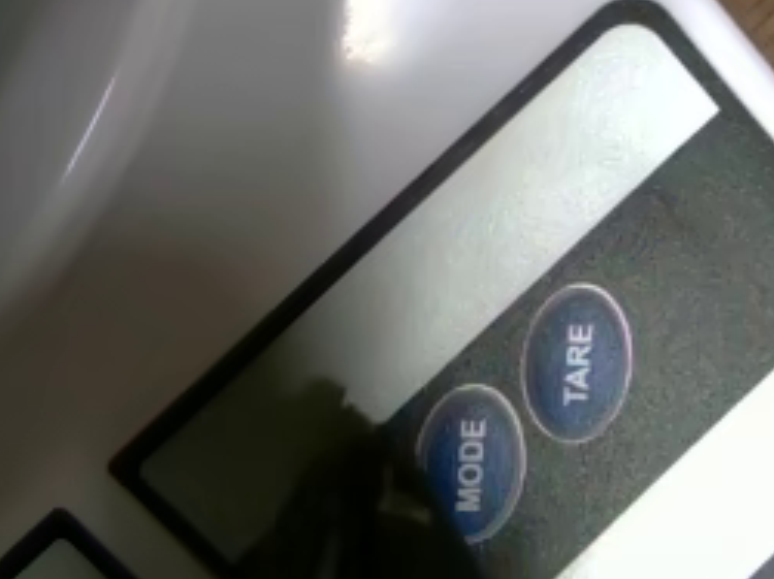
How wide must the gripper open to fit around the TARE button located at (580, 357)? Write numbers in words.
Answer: one centimetre
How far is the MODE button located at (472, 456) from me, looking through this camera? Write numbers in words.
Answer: ten centimetres
